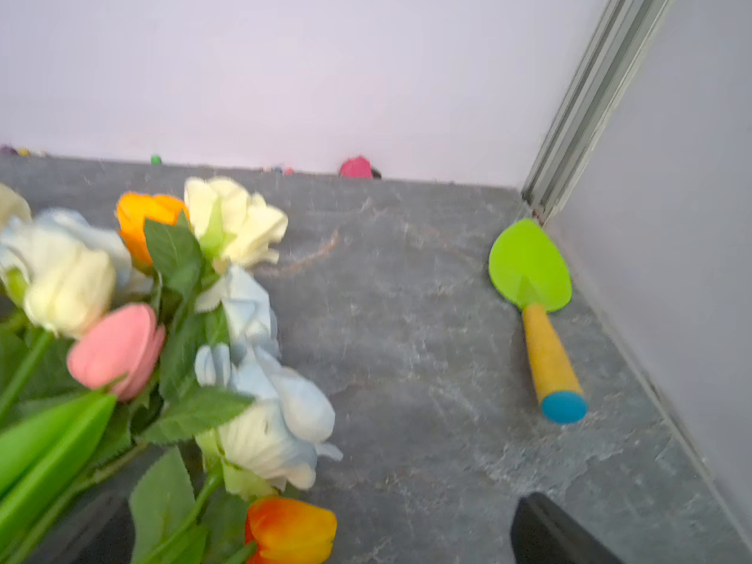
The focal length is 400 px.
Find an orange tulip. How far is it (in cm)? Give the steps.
Pixel: (289, 528)
Edge pixels: (245, 538), (330, 552)
Size in pixels = √((330 - 245)² + (552 - 538)²) = 86 px
Actual size ≈ 4.0 cm
Depth = focal length × actual size / size in pixels = 400 × 4.0 / 86 = 18.6 cm
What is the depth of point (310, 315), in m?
0.307
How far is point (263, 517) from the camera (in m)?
0.181
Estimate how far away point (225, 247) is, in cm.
26.1
